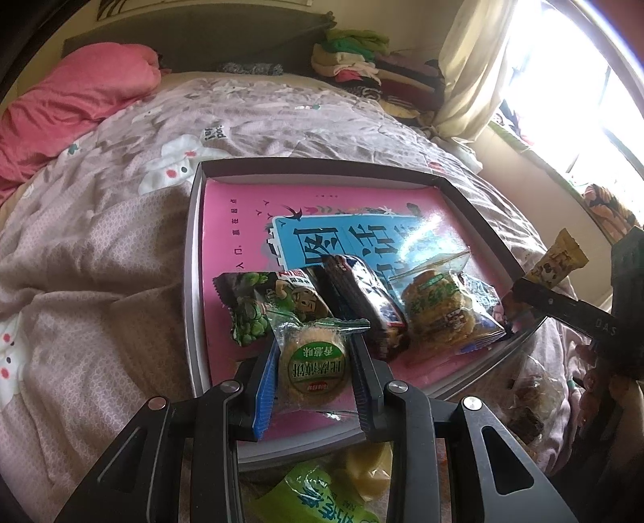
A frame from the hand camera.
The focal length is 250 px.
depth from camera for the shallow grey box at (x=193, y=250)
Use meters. approximately 0.142 m
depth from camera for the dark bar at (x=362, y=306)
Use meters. approximately 0.130 m
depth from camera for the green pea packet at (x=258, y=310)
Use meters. approximately 0.119 m
